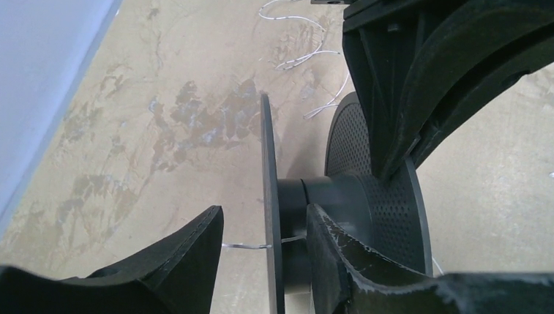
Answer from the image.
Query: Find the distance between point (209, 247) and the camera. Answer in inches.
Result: Its depth is about 4.5 in.
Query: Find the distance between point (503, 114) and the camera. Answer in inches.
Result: Its depth is about 12.7 in.
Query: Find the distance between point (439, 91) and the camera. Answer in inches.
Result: Its depth is about 4.3 in.
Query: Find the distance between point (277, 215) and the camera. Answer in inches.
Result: Its depth is about 5.3 in.
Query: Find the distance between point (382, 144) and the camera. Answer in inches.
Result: Its depth is about 6.0 in.
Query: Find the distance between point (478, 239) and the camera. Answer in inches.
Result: Its depth is about 11.6 in.
